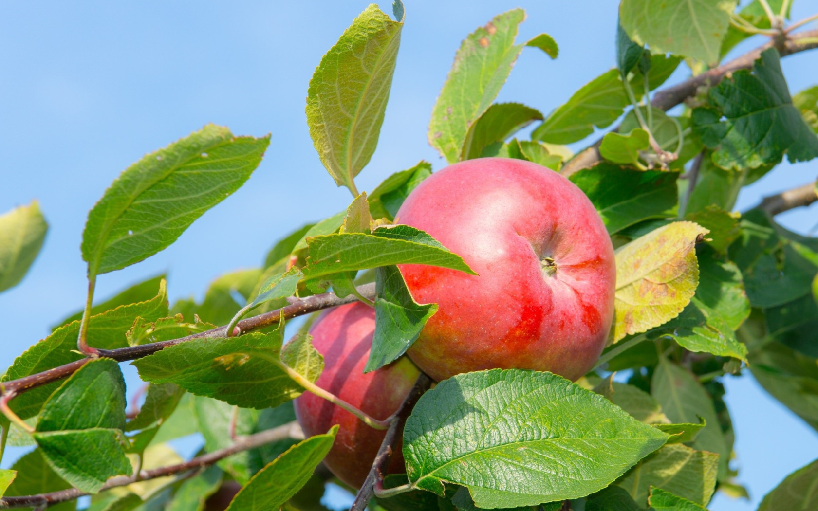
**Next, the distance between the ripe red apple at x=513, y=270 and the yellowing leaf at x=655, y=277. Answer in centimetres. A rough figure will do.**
7 cm

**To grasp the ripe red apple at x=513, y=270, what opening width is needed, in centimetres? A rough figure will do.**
8 cm

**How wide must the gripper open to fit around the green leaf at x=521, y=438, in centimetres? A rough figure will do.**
4 cm

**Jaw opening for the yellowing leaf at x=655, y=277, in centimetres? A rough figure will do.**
3 cm

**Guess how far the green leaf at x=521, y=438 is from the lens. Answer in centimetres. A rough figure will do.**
33 cm

